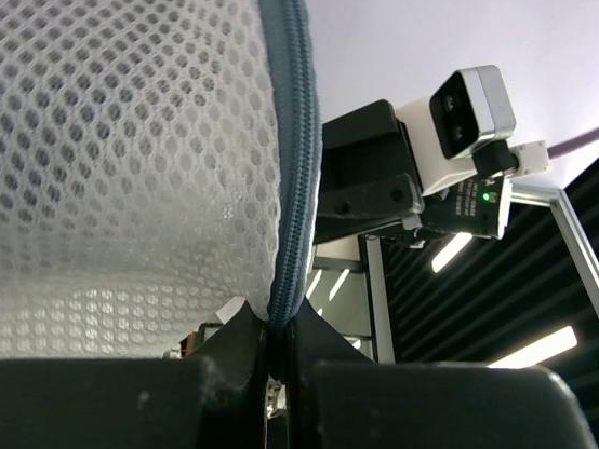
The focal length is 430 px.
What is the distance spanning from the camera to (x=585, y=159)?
0.984 metres

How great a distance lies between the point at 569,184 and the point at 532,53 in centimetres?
50.2

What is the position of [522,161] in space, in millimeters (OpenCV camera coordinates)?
(134, -38, 258)

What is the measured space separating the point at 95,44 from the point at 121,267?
62 mm

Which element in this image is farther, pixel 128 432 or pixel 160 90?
pixel 160 90

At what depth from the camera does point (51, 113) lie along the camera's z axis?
0.341ft

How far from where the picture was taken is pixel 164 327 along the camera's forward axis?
14.2 centimetres

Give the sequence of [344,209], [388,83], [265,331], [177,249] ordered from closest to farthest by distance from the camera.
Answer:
[265,331], [177,249], [344,209], [388,83]

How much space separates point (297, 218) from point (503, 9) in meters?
0.704

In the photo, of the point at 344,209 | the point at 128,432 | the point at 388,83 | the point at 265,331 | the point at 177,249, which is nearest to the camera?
the point at 128,432

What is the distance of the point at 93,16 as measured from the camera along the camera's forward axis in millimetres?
103

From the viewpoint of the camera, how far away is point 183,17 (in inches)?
4.09

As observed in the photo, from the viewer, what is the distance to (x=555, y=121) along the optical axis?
836mm

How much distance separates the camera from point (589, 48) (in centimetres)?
69.8

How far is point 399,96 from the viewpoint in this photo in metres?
0.791

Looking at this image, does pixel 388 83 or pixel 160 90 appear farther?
pixel 388 83

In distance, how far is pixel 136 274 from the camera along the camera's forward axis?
0.128m

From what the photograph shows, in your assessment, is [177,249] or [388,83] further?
[388,83]

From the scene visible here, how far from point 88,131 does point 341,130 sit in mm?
182

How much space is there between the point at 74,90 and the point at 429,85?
75.6 cm

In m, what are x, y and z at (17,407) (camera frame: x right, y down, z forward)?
(-0.021, 0.014, 0.030)

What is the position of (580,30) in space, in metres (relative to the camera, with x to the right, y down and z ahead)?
(0.436, -0.302, 0.673)

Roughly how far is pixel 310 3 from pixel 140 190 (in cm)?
62.5
